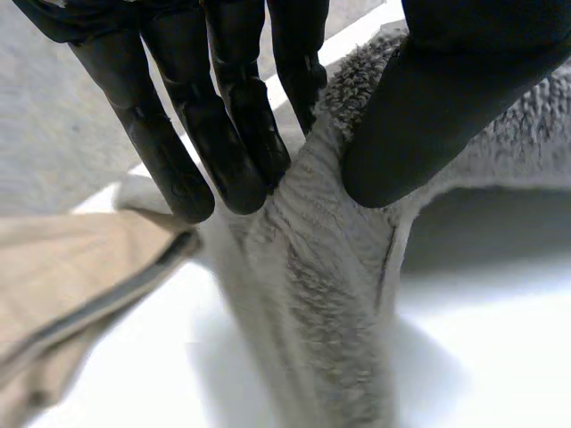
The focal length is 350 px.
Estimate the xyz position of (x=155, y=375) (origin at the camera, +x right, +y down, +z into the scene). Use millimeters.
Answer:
(-76, 92, 202)

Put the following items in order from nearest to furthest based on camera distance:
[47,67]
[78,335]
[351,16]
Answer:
[78,335] < [47,67] < [351,16]

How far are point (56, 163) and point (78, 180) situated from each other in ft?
0.126

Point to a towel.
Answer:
[330, 267]

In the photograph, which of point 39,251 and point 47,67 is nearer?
point 39,251

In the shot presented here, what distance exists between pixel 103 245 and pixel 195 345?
114 mm

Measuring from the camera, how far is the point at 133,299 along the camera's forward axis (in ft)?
0.849

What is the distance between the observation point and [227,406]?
0.568 ft

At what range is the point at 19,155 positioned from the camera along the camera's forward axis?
0.503m

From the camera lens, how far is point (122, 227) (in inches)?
11.05

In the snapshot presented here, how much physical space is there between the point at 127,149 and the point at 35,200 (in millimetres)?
156

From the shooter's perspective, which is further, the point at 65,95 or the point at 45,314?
the point at 65,95

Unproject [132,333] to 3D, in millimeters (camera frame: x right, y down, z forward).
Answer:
(-103, 79, 234)

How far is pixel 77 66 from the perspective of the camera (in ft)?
1.686

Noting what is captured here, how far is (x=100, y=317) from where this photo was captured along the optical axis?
246 mm

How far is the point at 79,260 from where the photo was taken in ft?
0.813

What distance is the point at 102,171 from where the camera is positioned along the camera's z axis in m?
0.573

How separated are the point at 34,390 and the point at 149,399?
2.92 inches
